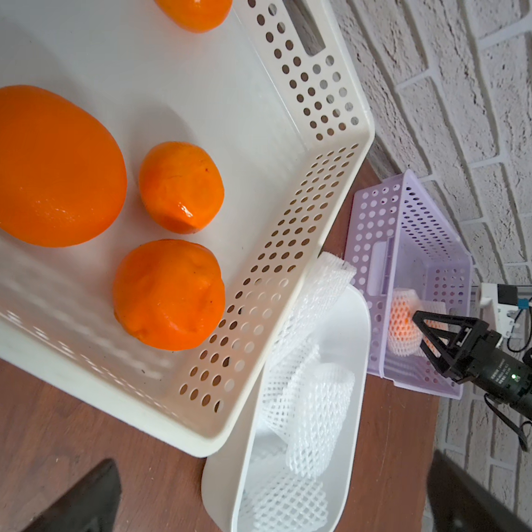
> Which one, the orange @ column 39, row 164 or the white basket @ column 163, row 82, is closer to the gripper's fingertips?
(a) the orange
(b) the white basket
(a)
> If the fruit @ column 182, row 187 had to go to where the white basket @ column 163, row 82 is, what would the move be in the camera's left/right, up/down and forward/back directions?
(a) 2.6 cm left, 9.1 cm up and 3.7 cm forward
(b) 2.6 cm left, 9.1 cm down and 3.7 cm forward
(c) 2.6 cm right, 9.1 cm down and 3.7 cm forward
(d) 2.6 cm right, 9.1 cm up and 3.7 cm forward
(a)
